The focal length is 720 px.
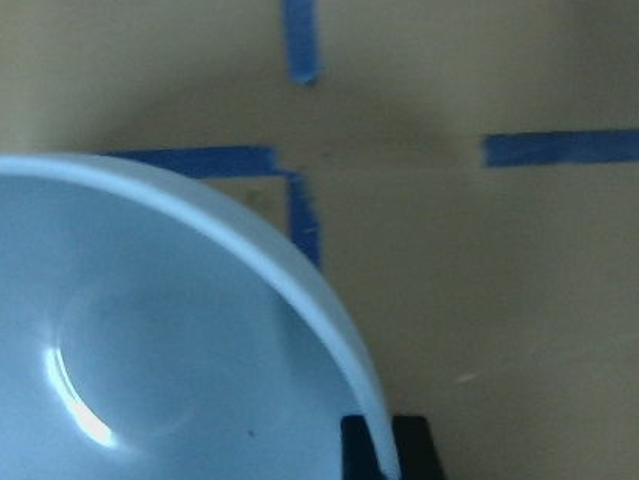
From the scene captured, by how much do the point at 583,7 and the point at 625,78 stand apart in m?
0.026

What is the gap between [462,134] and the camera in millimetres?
225

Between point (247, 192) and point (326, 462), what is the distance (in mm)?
90

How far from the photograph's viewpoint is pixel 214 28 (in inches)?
8.78

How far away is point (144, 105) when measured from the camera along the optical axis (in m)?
0.231

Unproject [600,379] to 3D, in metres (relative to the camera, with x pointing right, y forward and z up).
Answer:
(0.094, 0.242, -0.047)

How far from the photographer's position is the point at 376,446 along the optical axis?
144 millimetres

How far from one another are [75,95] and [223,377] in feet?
0.343

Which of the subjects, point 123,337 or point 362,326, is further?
point 362,326

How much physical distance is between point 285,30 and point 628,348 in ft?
0.500

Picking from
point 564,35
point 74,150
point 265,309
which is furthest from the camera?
point 74,150

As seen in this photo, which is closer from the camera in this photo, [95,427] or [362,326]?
[95,427]

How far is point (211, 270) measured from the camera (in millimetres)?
187

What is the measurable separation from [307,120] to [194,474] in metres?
0.109

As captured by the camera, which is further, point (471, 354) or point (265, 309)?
point (471, 354)

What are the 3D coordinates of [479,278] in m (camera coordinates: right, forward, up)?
(0.052, 0.236, -0.012)

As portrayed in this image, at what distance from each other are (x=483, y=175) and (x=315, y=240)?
0.058m

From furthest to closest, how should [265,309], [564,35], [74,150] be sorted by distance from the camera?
[74,150] > [564,35] > [265,309]

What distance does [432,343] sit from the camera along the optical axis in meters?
0.243

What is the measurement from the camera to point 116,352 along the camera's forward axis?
19.8 cm

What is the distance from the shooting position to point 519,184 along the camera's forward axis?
0.746ft

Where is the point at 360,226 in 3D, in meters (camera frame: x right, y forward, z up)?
(0.013, 0.235, 0.004)

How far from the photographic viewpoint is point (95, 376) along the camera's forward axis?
0.658 feet
